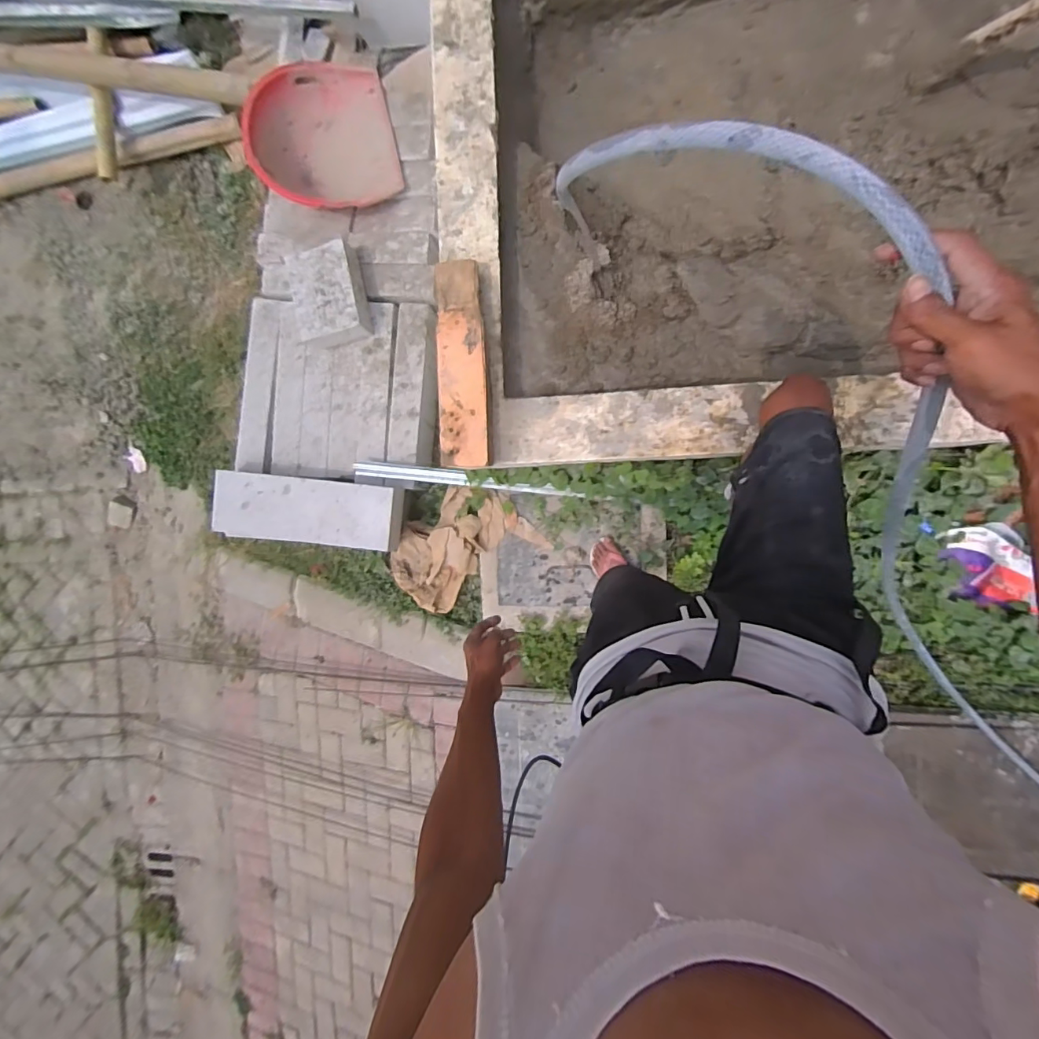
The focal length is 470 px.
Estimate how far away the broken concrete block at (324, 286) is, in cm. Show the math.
Edges: (317, 246), (339, 345)
True size ≈ 31.4 cm
Apparent size = √((339 − 317)² + (345 − 246)²) = 101 px
Distance from the camera = focal length × true size ÷ apparent size = 470 × 31.4 ÷ 101 = 146.1 cm
